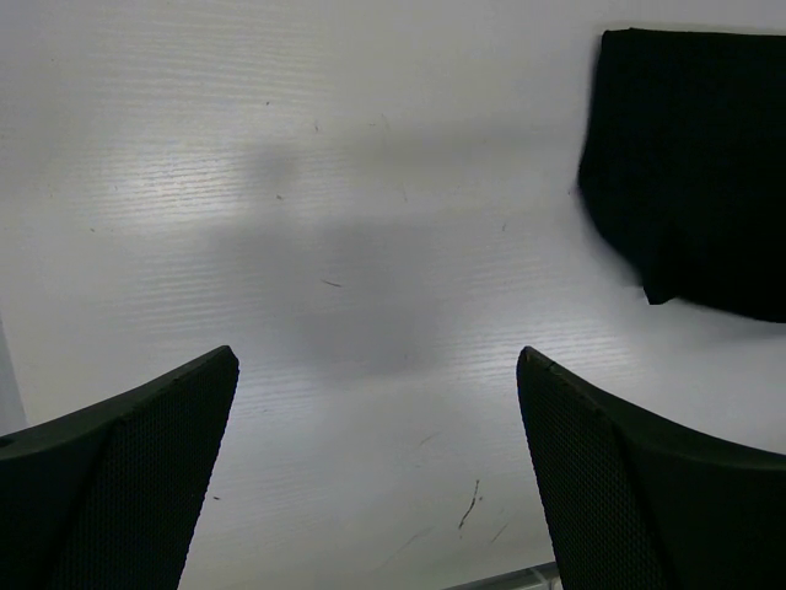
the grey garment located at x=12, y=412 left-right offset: left by 0.20 m
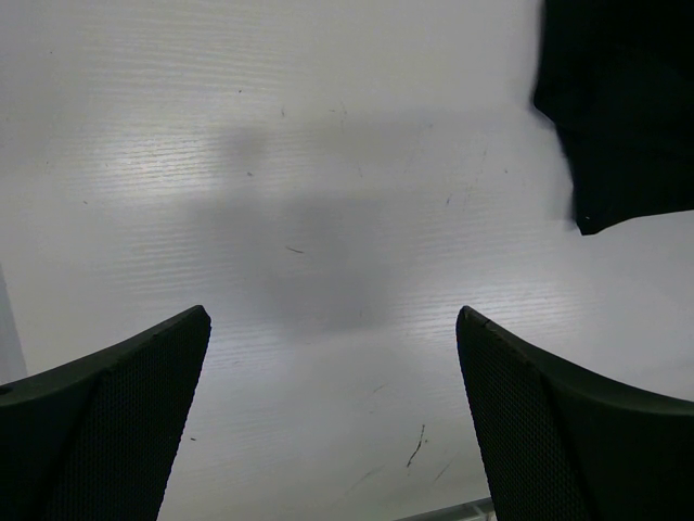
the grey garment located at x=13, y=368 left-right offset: left by 0.20 m
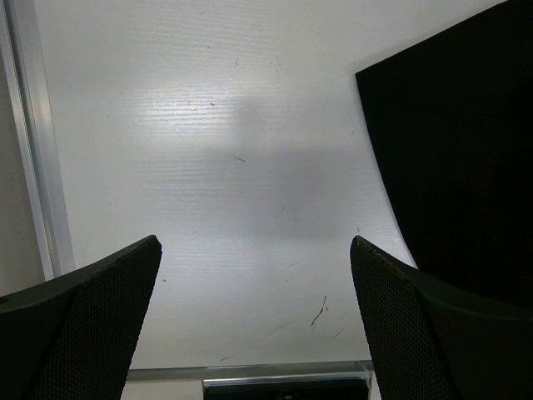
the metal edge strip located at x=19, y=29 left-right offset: left by 0.21 m
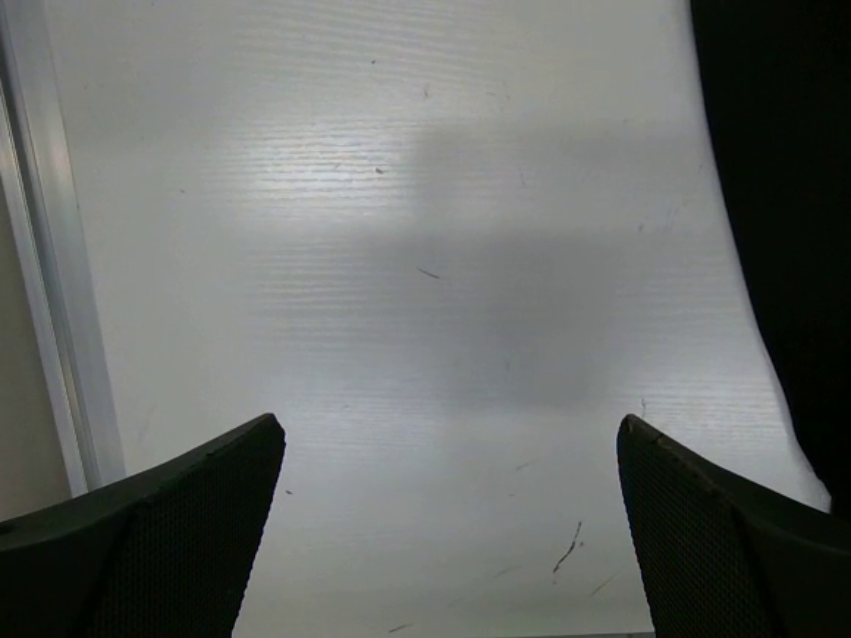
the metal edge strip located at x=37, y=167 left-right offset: left by 0.21 m
